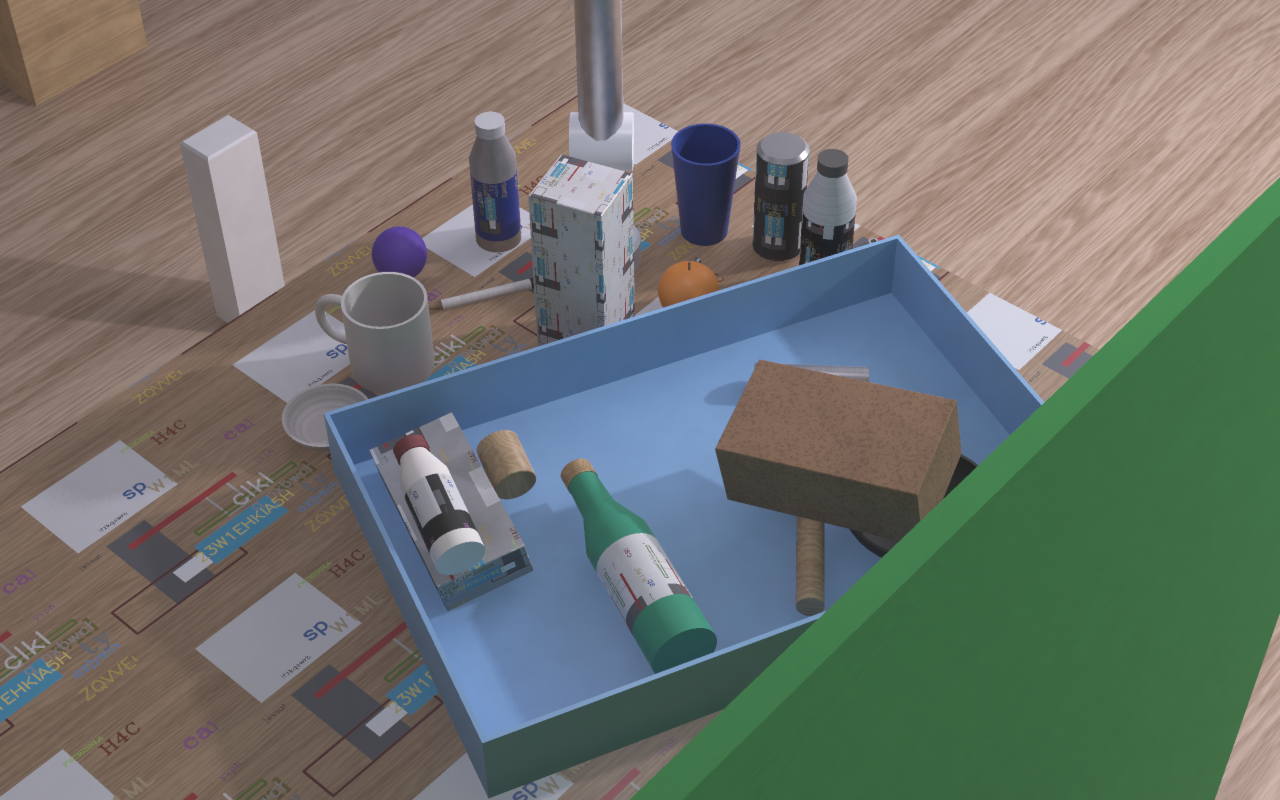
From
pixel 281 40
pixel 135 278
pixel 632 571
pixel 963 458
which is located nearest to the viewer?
pixel 632 571

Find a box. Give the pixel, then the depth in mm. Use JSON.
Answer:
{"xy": [581, 248], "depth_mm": 1794}

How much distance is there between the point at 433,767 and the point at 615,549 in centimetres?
24.1

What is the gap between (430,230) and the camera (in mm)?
2060

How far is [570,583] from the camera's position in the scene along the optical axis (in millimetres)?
1704

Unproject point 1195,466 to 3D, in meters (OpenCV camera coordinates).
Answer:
(0.410, 0.049, 1.428)

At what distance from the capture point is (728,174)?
6.468 ft

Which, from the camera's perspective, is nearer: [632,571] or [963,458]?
[632,571]

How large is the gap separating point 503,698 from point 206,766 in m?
0.247

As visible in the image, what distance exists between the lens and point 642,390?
1.878m

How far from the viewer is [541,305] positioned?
1868mm

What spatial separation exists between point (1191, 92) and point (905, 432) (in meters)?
2.396

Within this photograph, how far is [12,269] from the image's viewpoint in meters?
3.450

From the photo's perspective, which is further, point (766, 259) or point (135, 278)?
point (135, 278)

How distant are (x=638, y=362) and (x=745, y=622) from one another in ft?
1.071

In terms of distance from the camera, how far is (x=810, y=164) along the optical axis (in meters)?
3.648

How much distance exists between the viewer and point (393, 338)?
1.832 meters

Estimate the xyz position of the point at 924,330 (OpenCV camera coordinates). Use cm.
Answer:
(28.4, -6.9, 193.2)
